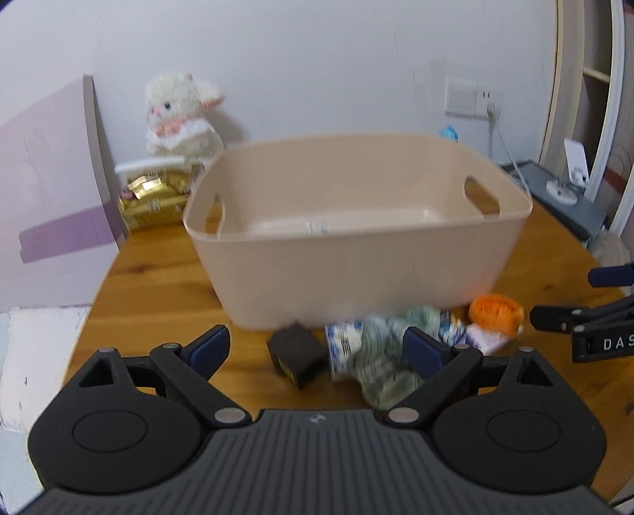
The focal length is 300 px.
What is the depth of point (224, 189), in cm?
31.8
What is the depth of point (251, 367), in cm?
23.8
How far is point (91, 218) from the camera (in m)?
0.50
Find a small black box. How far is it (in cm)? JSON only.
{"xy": [298, 355], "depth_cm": 21.3}
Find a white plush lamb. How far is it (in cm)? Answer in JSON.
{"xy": [179, 129], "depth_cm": 43.3}
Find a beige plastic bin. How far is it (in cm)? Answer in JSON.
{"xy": [285, 262], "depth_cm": 19.2}
